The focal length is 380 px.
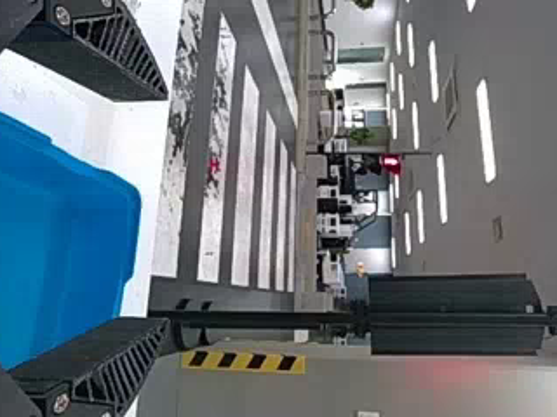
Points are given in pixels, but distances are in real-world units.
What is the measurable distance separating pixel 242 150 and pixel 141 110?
3.179m

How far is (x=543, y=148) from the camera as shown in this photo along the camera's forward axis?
306.7cm

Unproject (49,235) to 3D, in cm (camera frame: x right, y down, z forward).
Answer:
(-27.5, 3.3, 47.6)

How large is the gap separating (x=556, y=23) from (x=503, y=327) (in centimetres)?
273.2

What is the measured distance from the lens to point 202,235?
283.3 centimetres

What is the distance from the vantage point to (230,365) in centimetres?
237.8

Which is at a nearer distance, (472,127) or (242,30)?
(242,30)

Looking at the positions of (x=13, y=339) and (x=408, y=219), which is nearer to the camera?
(x=13, y=339)

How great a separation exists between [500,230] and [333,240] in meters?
5.712

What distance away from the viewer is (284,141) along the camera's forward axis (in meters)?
5.990

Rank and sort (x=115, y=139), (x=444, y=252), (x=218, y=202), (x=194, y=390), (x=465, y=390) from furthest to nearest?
(x=444, y=252) → (x=218, y=202) → (x=194, y=390) → (x=465, y=390) → (x=115, y=139)

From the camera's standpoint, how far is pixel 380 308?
1.617 m

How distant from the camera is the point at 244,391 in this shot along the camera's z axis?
231.1cm

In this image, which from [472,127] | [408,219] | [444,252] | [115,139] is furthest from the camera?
[408,219]

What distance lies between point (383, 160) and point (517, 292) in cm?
574.1

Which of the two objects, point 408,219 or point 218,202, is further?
point 408,219

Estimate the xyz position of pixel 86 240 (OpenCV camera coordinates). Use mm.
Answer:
(-244, 41, 501)

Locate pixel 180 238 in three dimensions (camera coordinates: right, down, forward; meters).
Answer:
(-0.624, 0.196, 2.478)

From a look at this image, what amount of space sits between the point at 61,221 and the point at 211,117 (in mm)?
2628

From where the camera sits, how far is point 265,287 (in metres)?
4.691

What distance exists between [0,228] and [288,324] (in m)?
1.364

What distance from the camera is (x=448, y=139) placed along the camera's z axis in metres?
6.130

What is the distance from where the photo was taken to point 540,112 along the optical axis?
3.110m
